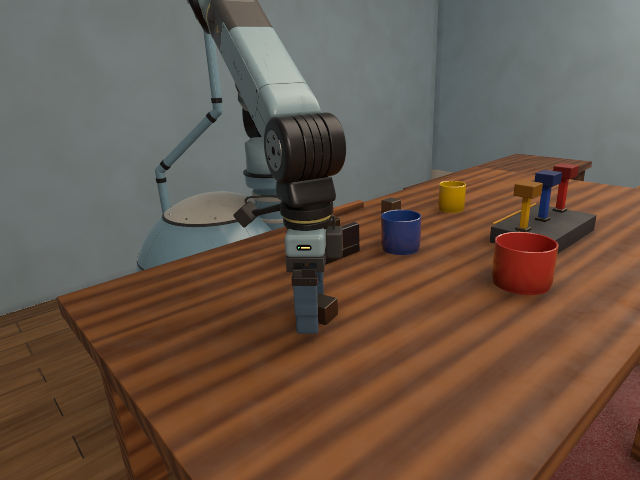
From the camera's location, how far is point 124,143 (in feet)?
8.316

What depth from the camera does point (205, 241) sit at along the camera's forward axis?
1252 mm

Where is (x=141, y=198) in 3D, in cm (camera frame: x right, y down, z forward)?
(-105.2, -24.5, 267.1)

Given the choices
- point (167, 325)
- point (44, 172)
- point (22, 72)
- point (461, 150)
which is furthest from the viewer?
point (461, 150)

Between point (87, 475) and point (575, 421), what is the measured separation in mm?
1429

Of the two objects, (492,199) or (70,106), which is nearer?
(492,199)

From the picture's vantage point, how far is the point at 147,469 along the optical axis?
0.851 m

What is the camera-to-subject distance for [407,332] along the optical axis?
0.608 metres

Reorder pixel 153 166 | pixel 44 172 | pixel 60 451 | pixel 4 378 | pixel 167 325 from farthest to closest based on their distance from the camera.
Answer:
1. pixel 153 166
2. pixel 44 172
3. pixel 4 378
4. pixel 60 451
5. pixel 167 325

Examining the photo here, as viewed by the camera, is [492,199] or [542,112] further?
[542,112]

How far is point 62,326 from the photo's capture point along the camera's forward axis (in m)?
2.205

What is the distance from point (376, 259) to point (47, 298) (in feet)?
7.498

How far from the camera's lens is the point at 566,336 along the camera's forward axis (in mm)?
583

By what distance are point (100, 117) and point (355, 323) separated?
90.52 inches

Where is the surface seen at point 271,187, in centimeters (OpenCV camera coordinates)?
(-13.8, -14.9, 128.6)

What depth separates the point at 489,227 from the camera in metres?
0.976

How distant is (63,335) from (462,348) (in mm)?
2106

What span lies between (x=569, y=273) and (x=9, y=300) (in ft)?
8.486

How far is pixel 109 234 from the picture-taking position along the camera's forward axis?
8.527 ft

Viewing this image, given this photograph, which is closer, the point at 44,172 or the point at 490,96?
the point at 44,172

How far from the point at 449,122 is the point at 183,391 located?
4.149 metres

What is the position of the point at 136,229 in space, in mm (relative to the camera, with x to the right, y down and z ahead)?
(-1092, -62, 2696)

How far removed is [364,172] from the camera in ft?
12.740
